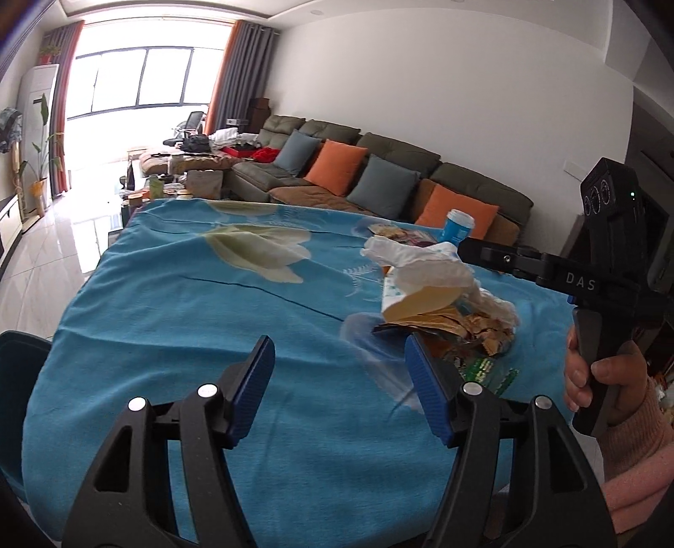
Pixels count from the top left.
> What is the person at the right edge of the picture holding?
a black hand-held gripper device
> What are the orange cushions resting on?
the sofa
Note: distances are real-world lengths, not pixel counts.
> need distance the point at (x=479, y=133) to the point at (x=394, y=363)
Reply in plain English.
I'd say 194.0 cm.
> Of the point at (x=325, y=158) and the blue flowered tablecloth at (x=177, y=304), which one is farther from the camera? Reply in plain English.
The point at (x=325, y=158) lies farther out.
> Checking: how far is the point at (x=325, y=158) from the blue flowered tablecloth at (x=177, y=304)? Reply in plain English.
Roughly 197.0 cm.
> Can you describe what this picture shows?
A black gripper reaches over a cloth-covered table with a pile of crumpled paper and plastic on it, while a hand holds another device on the right and a living room with a long cushioned sofa lies behind.
> Tell me which of the point at (x=394, y=363) and the point at (x=479, y=133) sits nearer to the lens. Reply in plain English.
The nearer one is the point at (x=394, y=363).
